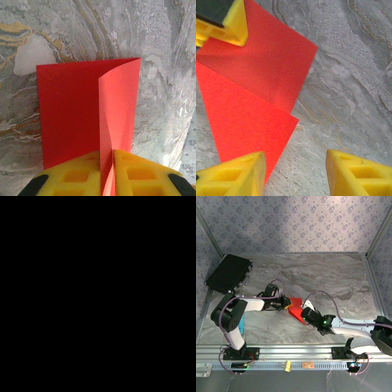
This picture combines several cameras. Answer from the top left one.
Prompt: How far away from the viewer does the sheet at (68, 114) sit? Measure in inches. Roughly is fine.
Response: That's 3 in.

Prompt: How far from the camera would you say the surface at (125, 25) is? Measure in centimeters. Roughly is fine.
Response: It's about 11 cm away.

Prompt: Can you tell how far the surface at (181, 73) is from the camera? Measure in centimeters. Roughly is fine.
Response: I'd estimate 27 cm.

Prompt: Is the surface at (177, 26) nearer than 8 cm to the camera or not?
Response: No

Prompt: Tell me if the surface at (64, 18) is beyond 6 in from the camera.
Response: No

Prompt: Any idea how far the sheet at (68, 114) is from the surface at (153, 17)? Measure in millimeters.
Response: Roughly 118 mm.

